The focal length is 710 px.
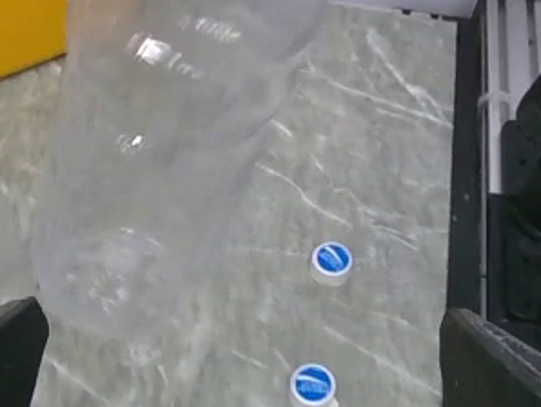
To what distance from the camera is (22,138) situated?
23.61 inches

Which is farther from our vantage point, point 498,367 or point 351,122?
point 351,122

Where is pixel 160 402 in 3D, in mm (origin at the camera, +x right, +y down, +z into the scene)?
(-73, 132, 465)

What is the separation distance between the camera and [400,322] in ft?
1.68

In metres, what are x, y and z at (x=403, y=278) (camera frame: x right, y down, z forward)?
(0.101, 0.057, 0.535)

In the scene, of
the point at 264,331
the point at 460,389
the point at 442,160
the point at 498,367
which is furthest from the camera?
the point at 442,160

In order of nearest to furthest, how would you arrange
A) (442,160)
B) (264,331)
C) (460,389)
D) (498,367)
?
(498,367) → (460,389) → (264,331) → (442,160)

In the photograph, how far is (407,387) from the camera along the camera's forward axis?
0.48m

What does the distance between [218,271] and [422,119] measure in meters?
0.24

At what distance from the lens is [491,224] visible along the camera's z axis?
57.1 cm

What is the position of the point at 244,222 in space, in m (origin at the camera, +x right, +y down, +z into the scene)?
(-0.021, 0.015, 0.558)

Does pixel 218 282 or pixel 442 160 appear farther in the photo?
pixel 442 160

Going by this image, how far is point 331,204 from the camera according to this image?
57.4 cm

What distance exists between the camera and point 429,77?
26.46 inches

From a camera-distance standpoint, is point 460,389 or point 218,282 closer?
point 460,389

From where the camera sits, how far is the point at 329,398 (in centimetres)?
46.1

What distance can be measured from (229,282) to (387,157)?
7.18 inches

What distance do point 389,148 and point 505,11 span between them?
0.23m

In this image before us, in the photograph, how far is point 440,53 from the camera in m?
0.69

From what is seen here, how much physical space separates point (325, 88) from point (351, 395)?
0.30m

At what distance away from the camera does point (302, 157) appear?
603mm

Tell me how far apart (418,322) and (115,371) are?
0.22 m

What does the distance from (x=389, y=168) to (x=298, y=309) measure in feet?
0.52
